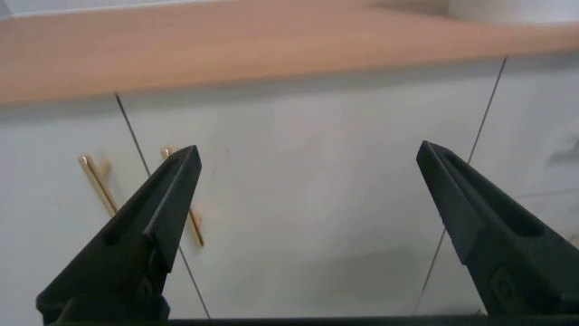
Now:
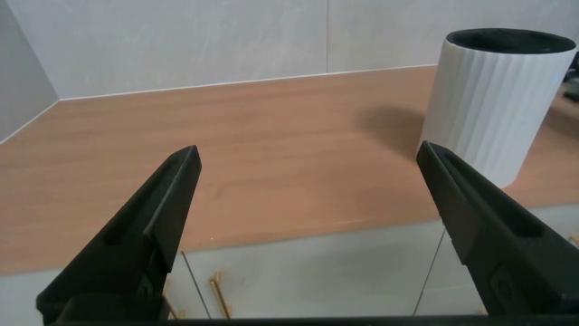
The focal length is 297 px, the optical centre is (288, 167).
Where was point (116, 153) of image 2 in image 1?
[62, 35]
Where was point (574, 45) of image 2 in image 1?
out of view
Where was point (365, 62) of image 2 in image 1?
out of view
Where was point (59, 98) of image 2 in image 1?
[12, 12]
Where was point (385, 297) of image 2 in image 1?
[406, 210]
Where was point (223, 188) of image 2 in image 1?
[189, 41]
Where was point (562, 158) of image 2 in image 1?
out of view
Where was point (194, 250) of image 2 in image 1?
[134, 82]
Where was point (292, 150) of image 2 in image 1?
[283, 20]
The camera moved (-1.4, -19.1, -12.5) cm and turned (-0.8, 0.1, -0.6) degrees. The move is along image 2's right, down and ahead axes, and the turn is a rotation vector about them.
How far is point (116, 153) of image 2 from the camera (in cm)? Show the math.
In image 1: (62, 35)
Lens distortion: small
With the camera's turn undone = (62, 35) rotated by (0.8, -0.1, 0.6) degrees = (61, 27)
Parallax in y = 27 - 153 = -126 px
Pixels from centre = 27 - 167 = -140 px
Depth = (focal length · move down - pixels from centre · move ahead) / parallax = (297 · (-19.1) - (-140) · (-12.5)) / (-126) = (-5672.7 - 1750) / (-126) = -7422.7 / (-126) = 58.9 cm
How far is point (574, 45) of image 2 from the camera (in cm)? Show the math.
In image 1: out of view, so can't triangulate
Depth by eye ≈ 35.4 cm
